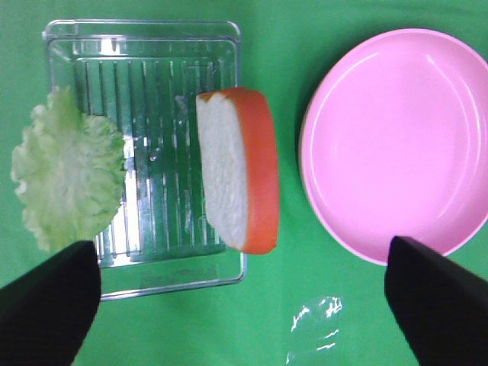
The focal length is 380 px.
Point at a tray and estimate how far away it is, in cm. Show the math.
Pixel: (138, 72)
Endpoints: (141, 20), (148, 293)
Apparent span = √((148 - 141)² + (293 - 20)²) = 273 px
Actual span ≈ 21.0 cm
Depth = focal length · actual span / apparent span = 380 · 21.0 / 273 = 29.2 cm
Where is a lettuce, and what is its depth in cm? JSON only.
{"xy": [69, 173], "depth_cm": 27.5}
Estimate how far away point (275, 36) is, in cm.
33.0
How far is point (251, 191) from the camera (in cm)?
19.8
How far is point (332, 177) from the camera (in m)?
0.344
